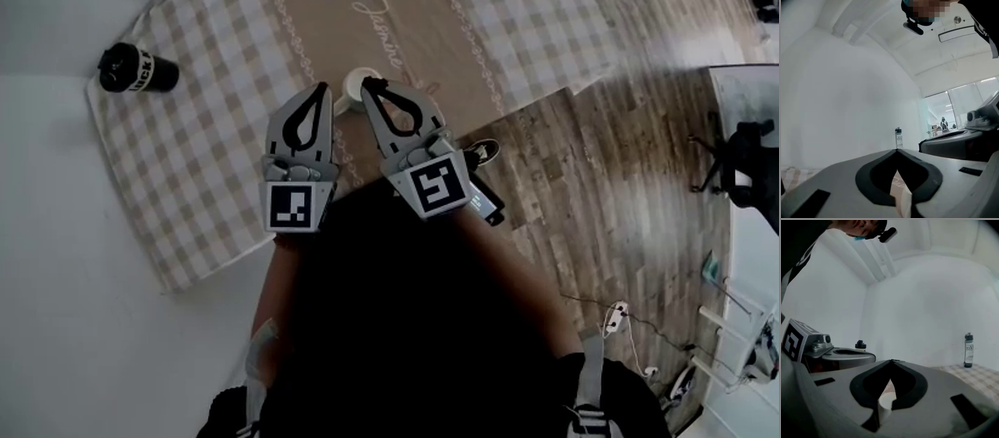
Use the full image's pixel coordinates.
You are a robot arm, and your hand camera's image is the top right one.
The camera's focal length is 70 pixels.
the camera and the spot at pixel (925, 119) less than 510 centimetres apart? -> Yep.
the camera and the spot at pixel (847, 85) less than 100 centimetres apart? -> Yep.
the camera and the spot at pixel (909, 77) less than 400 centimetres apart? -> Yep.
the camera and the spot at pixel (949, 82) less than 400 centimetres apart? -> Yep.
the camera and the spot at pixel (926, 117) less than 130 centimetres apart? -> Nope.
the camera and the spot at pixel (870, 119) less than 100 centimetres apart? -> Yep.
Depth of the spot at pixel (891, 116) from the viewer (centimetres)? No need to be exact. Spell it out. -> Eighty-seven centimetres.
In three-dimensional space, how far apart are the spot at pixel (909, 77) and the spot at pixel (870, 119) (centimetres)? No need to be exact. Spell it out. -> One hundred ninety-one centimetres.
